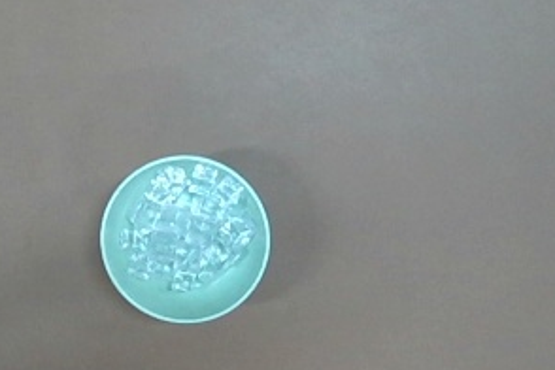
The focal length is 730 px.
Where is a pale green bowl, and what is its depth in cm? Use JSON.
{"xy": [116, 244], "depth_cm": 60.8}
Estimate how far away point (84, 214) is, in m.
0.632
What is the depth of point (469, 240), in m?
0.632
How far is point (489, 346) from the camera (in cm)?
64.6
